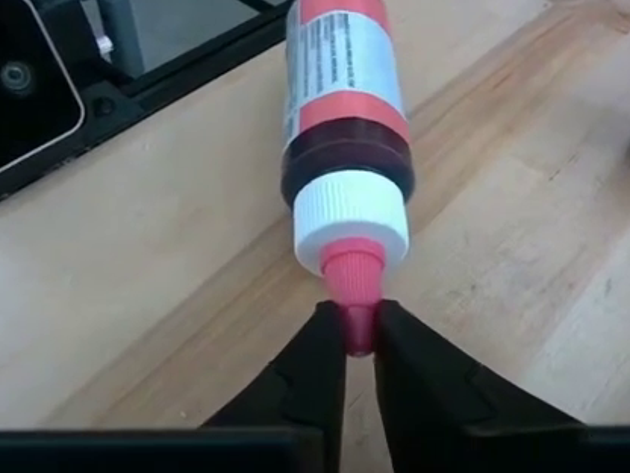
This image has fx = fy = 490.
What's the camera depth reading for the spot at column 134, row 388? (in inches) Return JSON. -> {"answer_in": 4.5}
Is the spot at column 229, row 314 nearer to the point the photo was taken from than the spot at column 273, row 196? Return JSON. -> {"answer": true}
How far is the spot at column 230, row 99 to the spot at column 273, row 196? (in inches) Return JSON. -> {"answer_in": 1.9}
